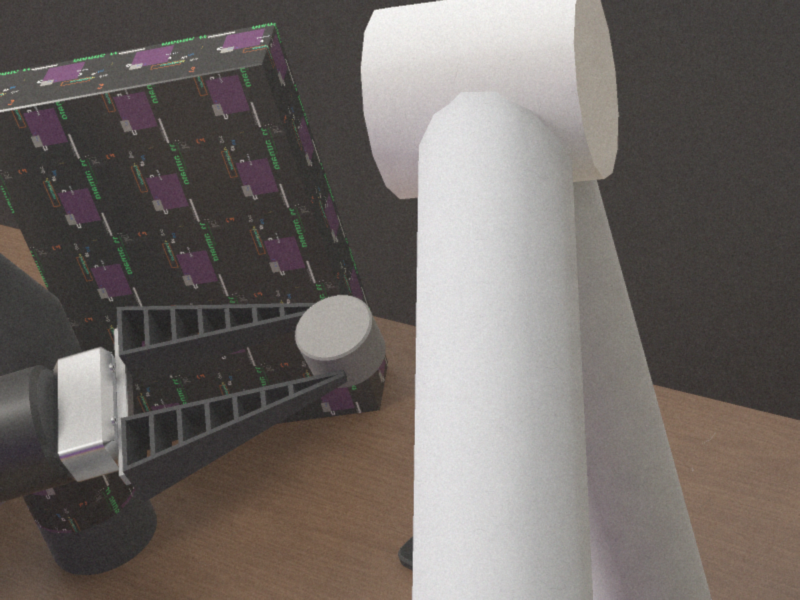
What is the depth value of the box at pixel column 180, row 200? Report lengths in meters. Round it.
1.2 m

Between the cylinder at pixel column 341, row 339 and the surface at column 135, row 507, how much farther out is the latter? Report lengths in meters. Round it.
0.3 m

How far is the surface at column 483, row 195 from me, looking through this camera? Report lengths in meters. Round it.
0.5 m

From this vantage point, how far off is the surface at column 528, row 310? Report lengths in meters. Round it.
0.5 m

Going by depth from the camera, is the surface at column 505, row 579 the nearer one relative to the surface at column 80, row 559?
Yes

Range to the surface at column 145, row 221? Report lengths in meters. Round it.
1.2 m

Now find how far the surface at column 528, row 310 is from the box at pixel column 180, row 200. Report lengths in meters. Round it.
0.7 m

